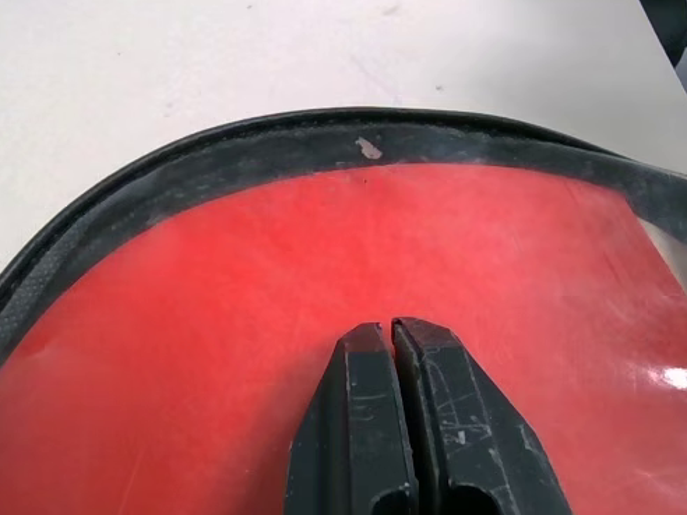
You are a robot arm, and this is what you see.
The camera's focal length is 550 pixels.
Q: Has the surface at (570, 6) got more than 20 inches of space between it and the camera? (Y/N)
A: N
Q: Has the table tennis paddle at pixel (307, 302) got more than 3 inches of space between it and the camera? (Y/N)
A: Y
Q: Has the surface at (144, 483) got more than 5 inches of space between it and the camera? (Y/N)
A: N
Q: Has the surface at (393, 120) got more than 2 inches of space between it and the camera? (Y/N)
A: Y
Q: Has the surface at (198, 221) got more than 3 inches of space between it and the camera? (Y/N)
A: Y
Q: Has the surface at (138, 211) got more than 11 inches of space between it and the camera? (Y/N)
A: N
